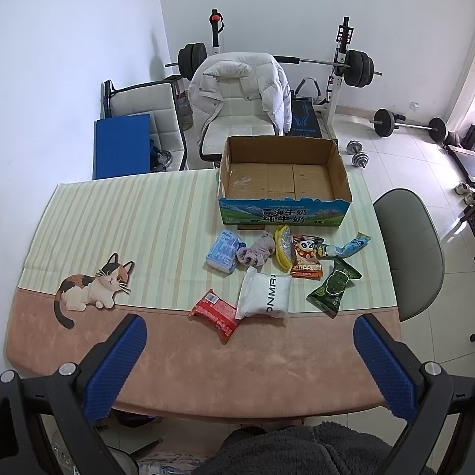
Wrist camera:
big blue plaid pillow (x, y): big blue plaid pillow not found
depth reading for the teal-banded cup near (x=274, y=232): not in this picture
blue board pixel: (x=121, y=145)
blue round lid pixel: no blue round lid visible
